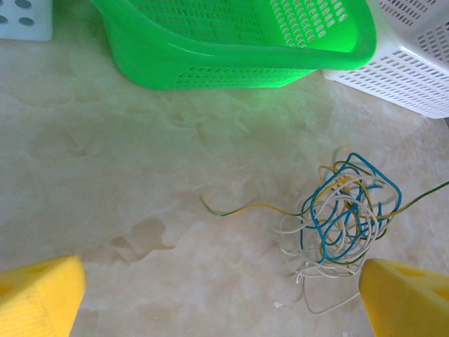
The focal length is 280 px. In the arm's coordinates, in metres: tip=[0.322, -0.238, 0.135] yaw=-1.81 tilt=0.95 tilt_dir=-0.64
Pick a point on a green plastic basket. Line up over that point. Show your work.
Green plastic basket: pixel (170, 43)
Going straight down, the gripper lands at: (137, 277)
Gap right in the picture ≈ -0.020 m, ignoring height (the point only appears right of the landing spot because of the viewpoint)
Gap up in the picture ≈ 0.113 m
Picture right, in the arm's axes = (cos(yaw), sin(yaw)) = (cos(-1.81), sin(-1.81)) = (-0.237, -0.972)
Picture up, in the arm's axes = (-sin(yaw), cos(yaw)) = (0.972, -0.237)
Move = gap right × picture right + gap up × picture up = -0.020 × (-0.237, -0.972) + 0.113 × (0.972, -0.237) = (0.115, -0.007) m
New position = tip + move = (0.322, -0.238) + (0.115, -0.007) = (0.437, -0.245) m
Length of the move = √(0.115² + (-0.007)²) = 0.115 m
Lined up before the move (within 0.02 m)? 0.115 ≥ 0.02, so no
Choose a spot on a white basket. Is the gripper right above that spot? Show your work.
White basket: pixel (407, 73)
Going straight down, the gripper lands at: (137, 277)
Gap right in the picture ≈ 0.261 m
Gap up in the picture ≈ 0.224 m
Picture right, in the arm's axes = (cos(yaw), sin(yaw)) = (cos(-1.81), sin(-1.81)) = (-0.237, -0.972)
Picture up, in the arm's axes = (-sin(yaw), cos(yaw)) = (0.972, -0.237)
Move = gap right × picture right + gap up × picture up = 0.261 × (-0.237, -0.972) + 0.224 × (0.972, -0.237) = (0.156, -0.307) m
New position = tip + move = (0.322, -0.238) + (0.156, -0.307) = (0.478, -0.545) m
Length of the move = √(0.156² + (-0.307)²) = 0.344 m
Lined up (within 0.02 m)? 0.344 ≥ 0.02, so no
